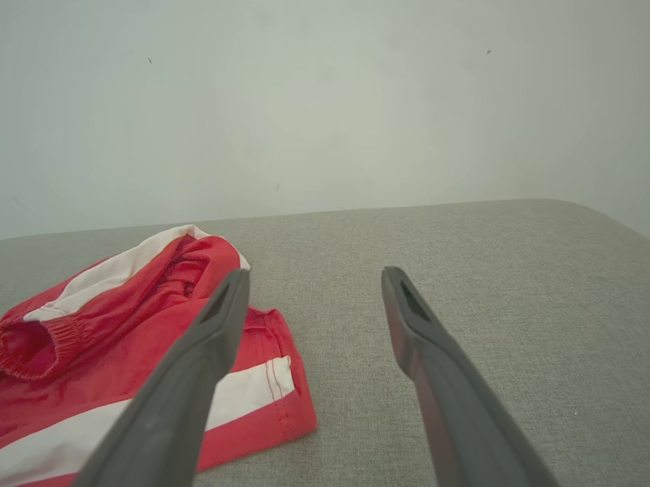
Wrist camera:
In camera coordinates, the spot at pixel x=501, y=187 has a depth of 63.4 centimetres.
Of the pair the spot at pixel x=193, y=195 and the spot at pixel x=203, y=50, the one farther out is the spot at pixel x=193, y=195.
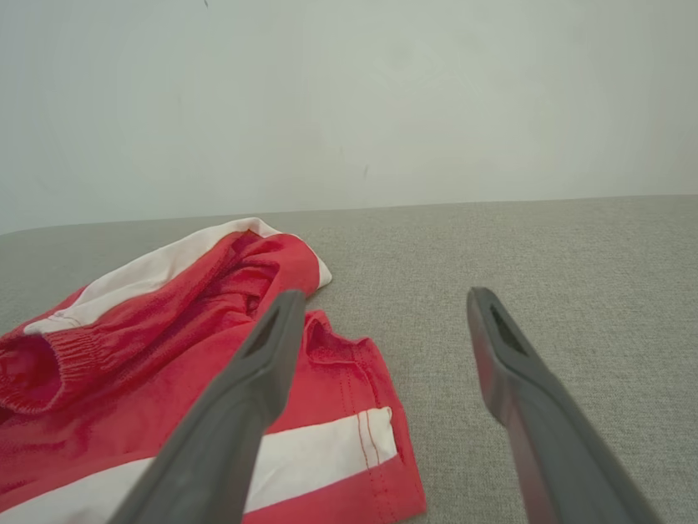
In camera coordinates, the spot at pixel x=191, y=455 has a depth of 6.7 centimetres.
Of the pair the spot at pixel x=581, y=461 and the spot at pixel x=445, y=328, the one farther out is the spot at pixel x=445, y=328.
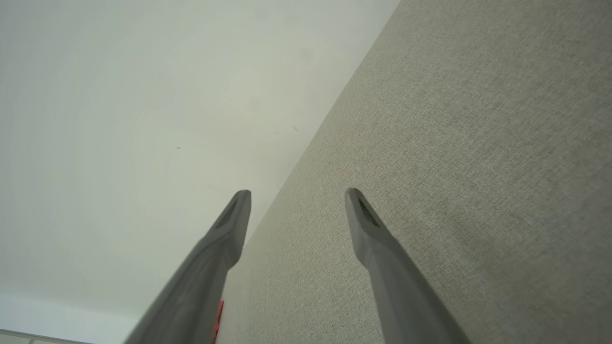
In camera coordinates, the spot at pixel x=501, y=38 has a depth of 15.9 centimetres.
Of the pair the spot at pixel x=491, y=273 and the spot at pixel x=389, y=109, the one farther out is the spot at pixel x=389, y=109.
